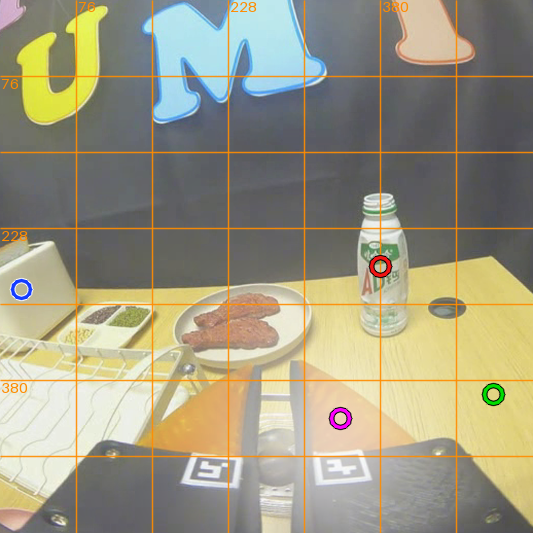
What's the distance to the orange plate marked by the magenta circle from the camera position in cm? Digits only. 9.2
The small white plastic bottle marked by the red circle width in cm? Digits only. 5.8
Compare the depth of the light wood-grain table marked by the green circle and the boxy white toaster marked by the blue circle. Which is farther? boxy white toaster
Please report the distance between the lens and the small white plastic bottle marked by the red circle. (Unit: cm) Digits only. 36.2
